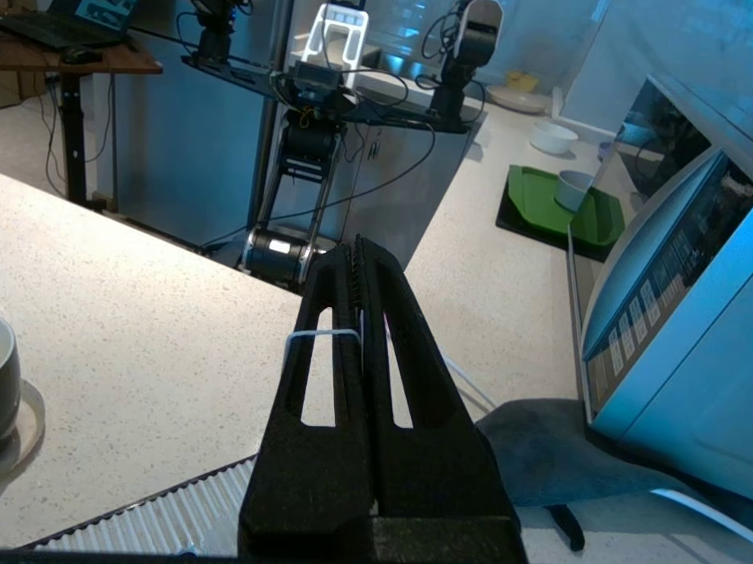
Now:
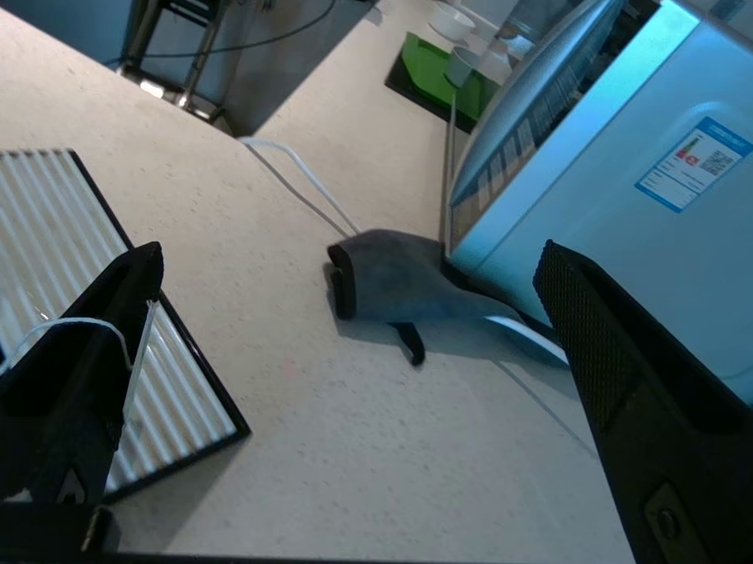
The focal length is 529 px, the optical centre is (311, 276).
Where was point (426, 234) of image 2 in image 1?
[563, 392]
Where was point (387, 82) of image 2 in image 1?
[498, 222]
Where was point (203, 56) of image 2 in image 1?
[321, 210]
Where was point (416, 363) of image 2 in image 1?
[576, 549]
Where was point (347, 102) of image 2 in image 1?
[462, 255]
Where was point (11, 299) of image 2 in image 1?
out of view
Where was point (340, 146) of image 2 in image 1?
[462, 306]
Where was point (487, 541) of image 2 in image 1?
out of view
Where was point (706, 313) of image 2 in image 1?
out of view
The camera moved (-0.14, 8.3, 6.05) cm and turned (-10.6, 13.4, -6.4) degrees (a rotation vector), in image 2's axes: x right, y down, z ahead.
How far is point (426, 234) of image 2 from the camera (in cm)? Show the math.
In image 1: (563, 392)
Lens distortion: small
With the camera's turn undone = (563, 392) rotated by (10.6, -13.4, 6.4) degrees = (412, 305)
Disparity in y = 305 - 234 = 71 px
Pixels from centre = 305 - 276 = 29 px
Depth = (focal length * move down - pixels from centre * move ahead) / disparity = (529 * 8.3 - 29 * 6.05) / 71 = (4390.7 - 175.45) / 71 = 4215.25 / 71 = 59.4 cm
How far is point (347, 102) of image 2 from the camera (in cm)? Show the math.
In image 1: (462, 255)
Lens distortion: small
With the camera's turn undone = (462, 255) rotated by (10.6, -13.4, 6.4) degrees = (343, 168)
Disparity in y = 168 - 102 = 66 px
Pixels from centre = 168 - 276 = -108 px
Depth = (focal length * move down - pixels from centre * move ahead) / disparity = (529 * 8.3 - (-108) * 6.05) / 66 = (4390.7 - (-653.4)) / 66 = 5044.1 / 66 = 76.4 cm
